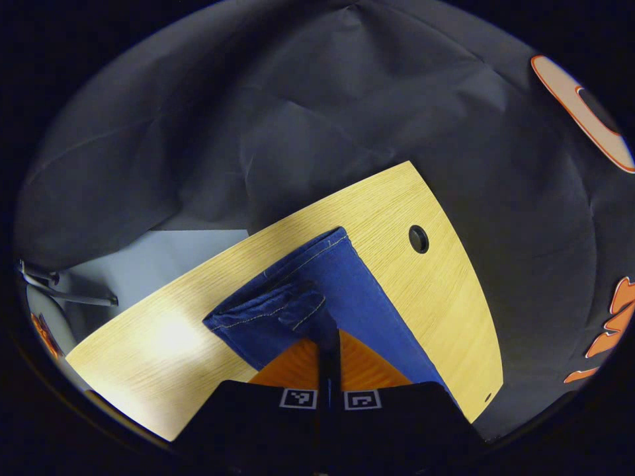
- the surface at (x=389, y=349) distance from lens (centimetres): 25.9
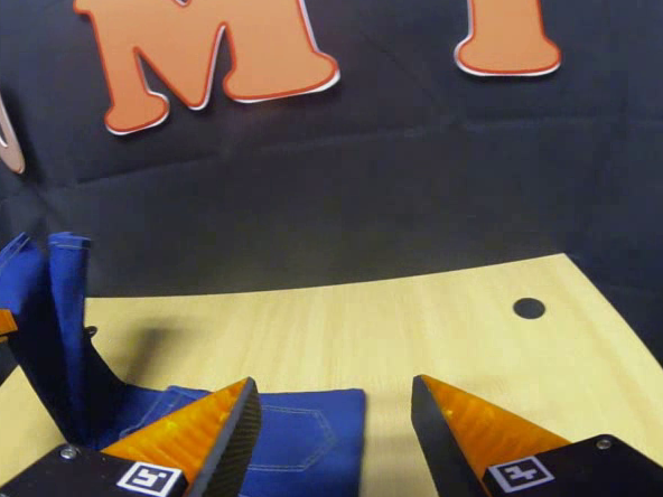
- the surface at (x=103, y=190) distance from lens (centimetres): 58.0
